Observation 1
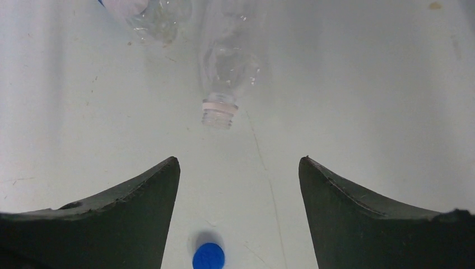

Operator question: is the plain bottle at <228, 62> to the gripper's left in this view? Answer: Yes.
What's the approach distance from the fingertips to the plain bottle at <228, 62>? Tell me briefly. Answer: 144 millimetres more.
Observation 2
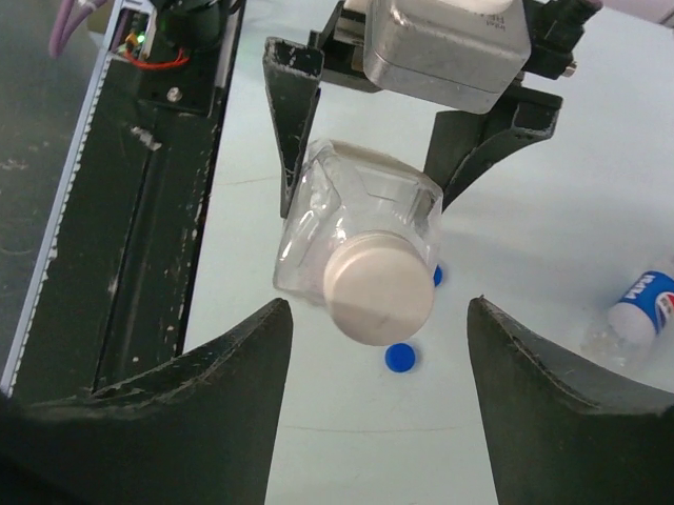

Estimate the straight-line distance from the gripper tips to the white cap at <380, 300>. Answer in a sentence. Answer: The gap is 14 millimetres.
